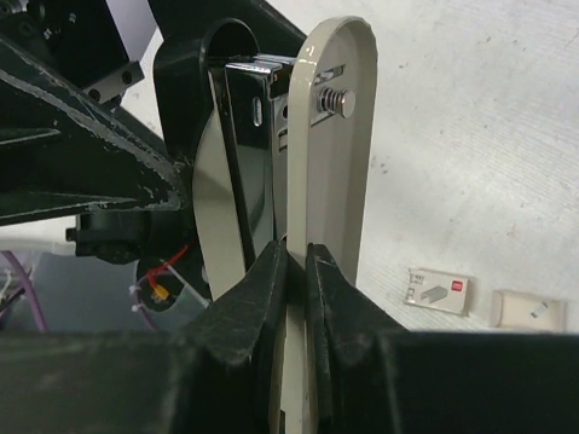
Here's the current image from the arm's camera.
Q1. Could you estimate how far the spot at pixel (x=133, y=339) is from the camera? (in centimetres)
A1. Approximately 3.4 cm.

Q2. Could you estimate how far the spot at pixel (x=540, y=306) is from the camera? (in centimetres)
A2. Depth: 36.9 cm.

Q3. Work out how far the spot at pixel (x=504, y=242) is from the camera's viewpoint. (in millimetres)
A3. Close to 391 mm.

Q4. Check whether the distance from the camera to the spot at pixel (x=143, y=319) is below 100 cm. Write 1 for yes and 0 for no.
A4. 1

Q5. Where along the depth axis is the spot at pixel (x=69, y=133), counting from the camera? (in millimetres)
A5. Approximately 124 mm.

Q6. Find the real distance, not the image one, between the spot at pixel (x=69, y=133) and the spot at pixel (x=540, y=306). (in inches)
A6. Somewhere around 14.4 in.

